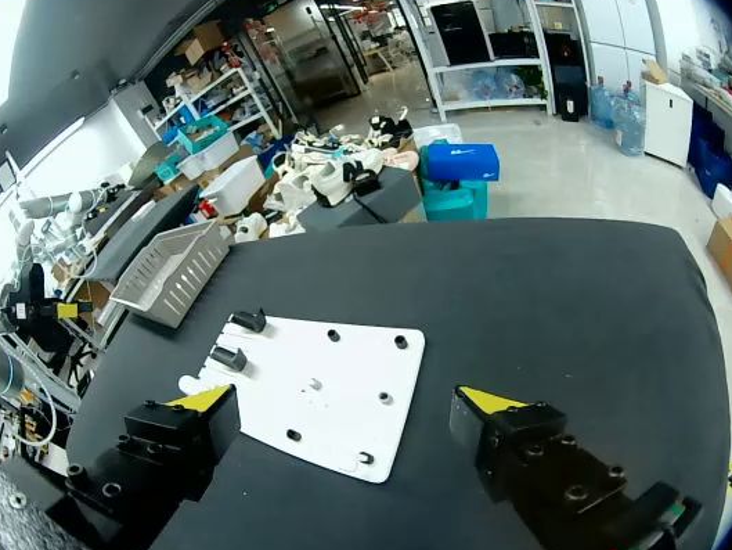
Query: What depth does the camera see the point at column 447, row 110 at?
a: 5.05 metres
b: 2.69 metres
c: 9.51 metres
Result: b
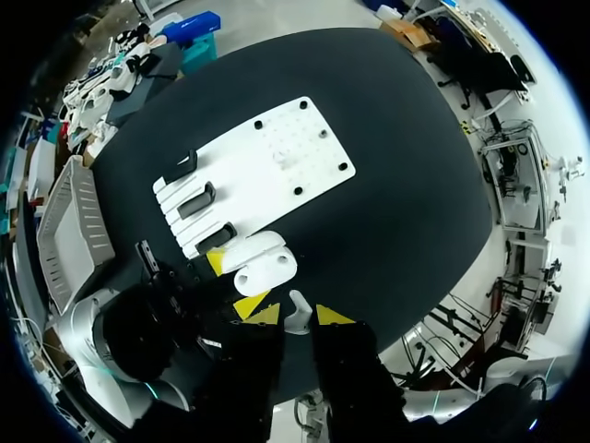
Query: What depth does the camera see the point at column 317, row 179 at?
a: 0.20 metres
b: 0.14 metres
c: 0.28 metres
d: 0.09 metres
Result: c
